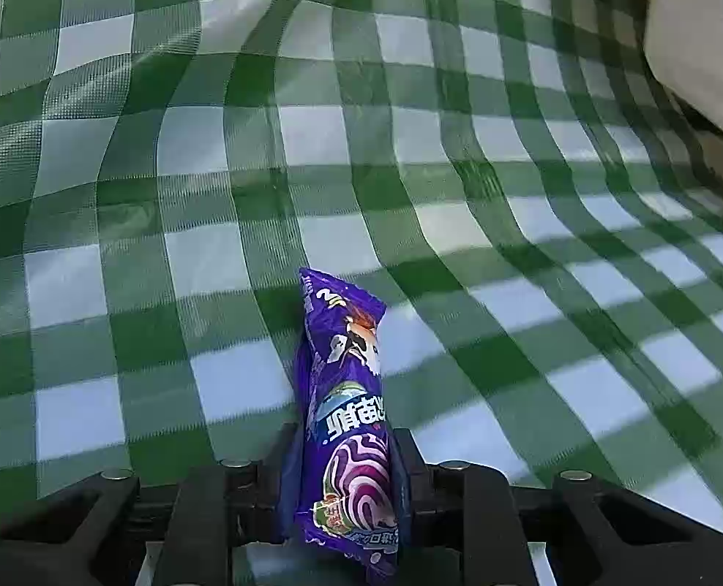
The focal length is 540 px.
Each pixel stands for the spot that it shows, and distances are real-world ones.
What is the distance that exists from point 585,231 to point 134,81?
0.781 ft

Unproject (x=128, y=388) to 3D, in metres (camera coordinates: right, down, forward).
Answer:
(-0.082, 0.033, 0.178)

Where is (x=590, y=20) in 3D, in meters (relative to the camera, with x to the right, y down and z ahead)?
(0.177, -0.210, 0.357)

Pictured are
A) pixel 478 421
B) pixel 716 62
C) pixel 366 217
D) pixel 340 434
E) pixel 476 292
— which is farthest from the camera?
pixel 716 62

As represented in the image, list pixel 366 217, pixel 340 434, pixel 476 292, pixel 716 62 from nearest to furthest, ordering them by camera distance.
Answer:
pixel 340 434, pixel 476 292, pixel 366 217, pixel 716 62

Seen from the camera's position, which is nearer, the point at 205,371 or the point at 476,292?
the point at 205,371

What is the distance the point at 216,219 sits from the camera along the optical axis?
0.23m

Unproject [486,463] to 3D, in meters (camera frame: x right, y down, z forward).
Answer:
(0.039, 0.052, 0.160)

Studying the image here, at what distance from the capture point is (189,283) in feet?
0.70

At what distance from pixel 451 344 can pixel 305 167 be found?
0.11 meters

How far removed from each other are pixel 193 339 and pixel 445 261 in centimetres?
11.6

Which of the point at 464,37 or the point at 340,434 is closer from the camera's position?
the point at 340,434

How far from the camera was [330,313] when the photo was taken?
173 millimetres

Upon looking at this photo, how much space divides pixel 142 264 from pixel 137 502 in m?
0.14

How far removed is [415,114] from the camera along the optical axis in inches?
11.01

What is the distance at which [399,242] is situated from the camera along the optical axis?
0.25 metres

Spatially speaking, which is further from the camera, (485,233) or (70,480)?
(485,233)

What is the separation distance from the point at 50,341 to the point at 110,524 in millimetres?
139

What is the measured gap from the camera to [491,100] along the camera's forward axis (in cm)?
30.8

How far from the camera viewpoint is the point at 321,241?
0.795 ft

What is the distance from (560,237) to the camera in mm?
277

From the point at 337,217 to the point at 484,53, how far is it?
0.496 ft

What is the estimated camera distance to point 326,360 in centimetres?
15.3
